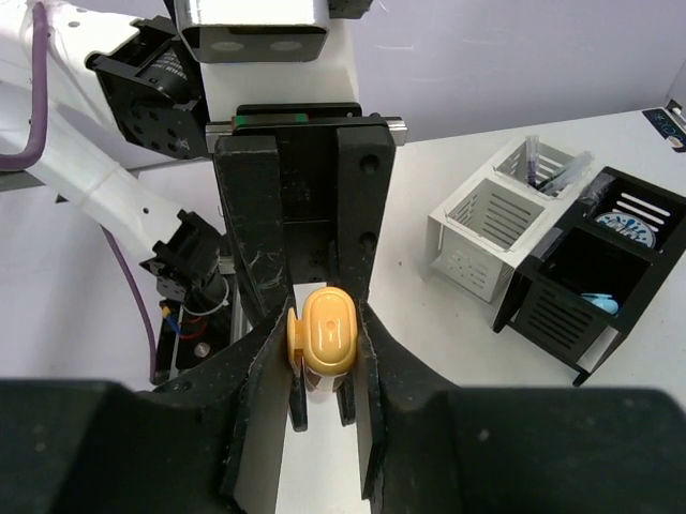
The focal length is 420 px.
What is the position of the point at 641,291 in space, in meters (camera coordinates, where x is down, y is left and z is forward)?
(0.026, -0.268, 0.373)

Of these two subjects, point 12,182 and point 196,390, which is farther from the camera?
point 12,182

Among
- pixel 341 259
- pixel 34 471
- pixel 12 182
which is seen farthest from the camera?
pixel 12 182

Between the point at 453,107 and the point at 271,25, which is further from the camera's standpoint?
the point at 453,107

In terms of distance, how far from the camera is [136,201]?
42.8cm

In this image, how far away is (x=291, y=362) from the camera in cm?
12.2

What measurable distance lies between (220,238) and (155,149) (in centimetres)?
21.9

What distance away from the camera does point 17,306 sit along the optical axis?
2.024 ft

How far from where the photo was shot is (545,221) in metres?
0.433

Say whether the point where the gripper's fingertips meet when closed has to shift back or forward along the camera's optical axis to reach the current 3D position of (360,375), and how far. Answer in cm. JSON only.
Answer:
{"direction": "back", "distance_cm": 4.2}

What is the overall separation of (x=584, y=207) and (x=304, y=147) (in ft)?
1.262

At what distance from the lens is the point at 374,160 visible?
159 mm

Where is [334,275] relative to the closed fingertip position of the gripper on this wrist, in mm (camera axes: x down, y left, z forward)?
(-11, -3, 32)

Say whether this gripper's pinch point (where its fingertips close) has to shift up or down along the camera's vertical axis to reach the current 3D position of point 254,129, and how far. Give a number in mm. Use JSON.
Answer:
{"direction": "up", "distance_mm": 65}

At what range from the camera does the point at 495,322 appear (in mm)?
493

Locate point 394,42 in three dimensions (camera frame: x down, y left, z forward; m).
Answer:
(-0.336, -0.078, 0.633)

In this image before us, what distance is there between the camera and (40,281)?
0.641 m

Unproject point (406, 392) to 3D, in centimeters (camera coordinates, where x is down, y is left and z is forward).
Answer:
(2.2, -1.1, 7.2)

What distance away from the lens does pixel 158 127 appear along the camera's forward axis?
261mm

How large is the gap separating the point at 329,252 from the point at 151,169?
2.268 feet

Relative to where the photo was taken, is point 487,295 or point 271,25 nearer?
point 271,25

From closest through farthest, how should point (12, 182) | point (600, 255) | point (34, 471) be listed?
point (34, 471)
point (600, 255)
point (12, 182)

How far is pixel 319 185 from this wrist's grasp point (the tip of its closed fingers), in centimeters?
5.7

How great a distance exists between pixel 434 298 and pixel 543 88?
447 mm

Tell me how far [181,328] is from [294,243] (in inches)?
15.81

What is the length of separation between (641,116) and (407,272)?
506 millimetres

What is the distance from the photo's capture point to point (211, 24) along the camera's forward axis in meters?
0.109
